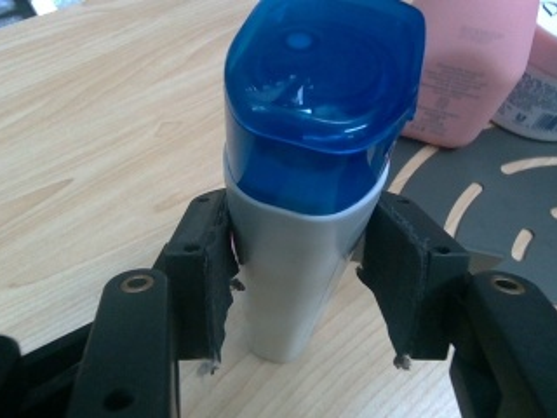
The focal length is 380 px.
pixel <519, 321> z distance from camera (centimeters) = 6.2
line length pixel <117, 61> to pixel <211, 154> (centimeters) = 13.0
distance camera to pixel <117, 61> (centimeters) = 30.7
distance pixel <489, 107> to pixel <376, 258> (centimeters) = 17.9
